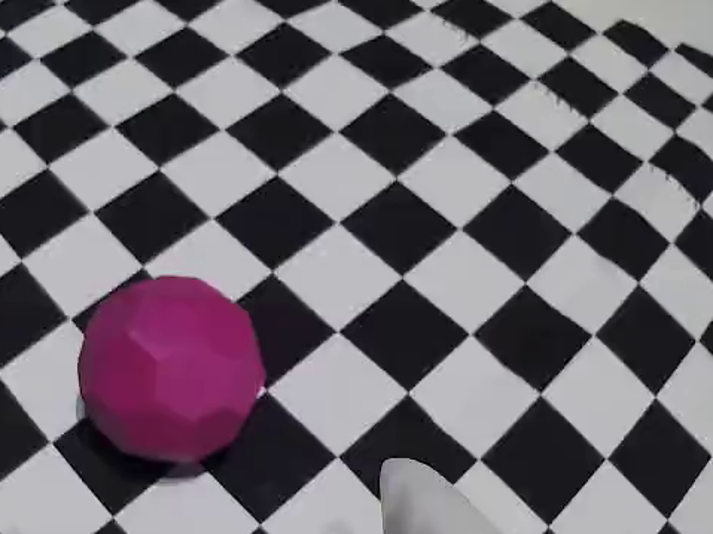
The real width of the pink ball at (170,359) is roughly 3.2 cm.
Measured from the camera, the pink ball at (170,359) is 13.1 cm away.
